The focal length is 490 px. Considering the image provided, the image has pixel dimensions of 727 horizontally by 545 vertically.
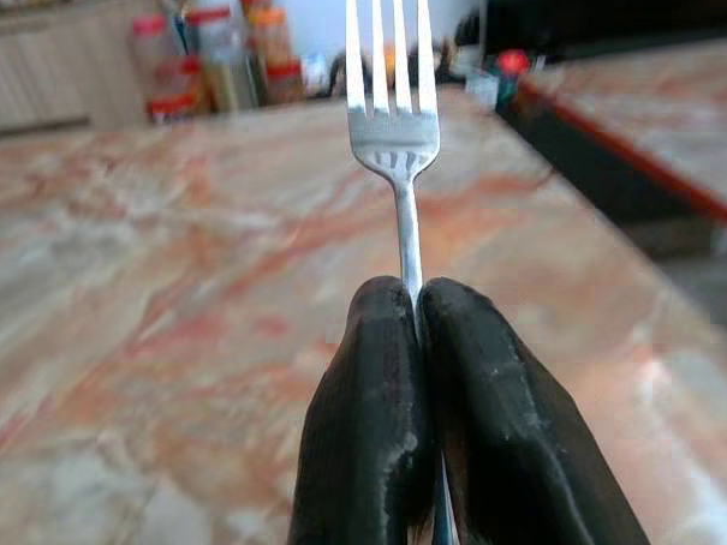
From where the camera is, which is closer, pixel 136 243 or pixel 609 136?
pixel 136 243

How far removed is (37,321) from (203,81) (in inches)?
36.23

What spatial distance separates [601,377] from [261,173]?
1.348ft

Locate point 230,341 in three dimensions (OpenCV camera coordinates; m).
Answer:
(-0.088, 0.045, 0.317)

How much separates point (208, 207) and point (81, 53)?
60.1 cm

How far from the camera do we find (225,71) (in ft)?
3.492

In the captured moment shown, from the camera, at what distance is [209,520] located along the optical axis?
0.219 meters

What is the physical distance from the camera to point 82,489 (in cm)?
23.9

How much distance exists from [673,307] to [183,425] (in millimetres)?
300

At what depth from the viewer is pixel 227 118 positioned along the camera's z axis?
77.2 cm

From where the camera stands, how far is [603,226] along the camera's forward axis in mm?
383

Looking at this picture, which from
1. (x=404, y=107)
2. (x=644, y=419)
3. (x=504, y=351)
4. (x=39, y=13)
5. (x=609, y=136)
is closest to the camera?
(x=504, y=351)

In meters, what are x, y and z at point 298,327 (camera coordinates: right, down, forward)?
(-0.043, 0.036, 0.322)

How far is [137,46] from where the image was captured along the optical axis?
1.039 meters

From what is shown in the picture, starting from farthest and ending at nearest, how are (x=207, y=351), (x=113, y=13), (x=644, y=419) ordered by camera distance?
(x=113, y=13) → (x=207, y=351) → (x=644, y=419)

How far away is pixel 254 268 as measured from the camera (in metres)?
0.387

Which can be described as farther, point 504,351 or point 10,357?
point 10,357

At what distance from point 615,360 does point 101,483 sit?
278mm

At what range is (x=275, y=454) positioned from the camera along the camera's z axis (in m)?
0.244

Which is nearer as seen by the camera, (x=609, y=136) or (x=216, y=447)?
(x=216, y=447)

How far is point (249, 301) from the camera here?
0.350 m

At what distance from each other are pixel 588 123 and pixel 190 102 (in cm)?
86.0

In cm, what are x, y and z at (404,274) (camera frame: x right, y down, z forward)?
(0.9, 0.0, 11.1)
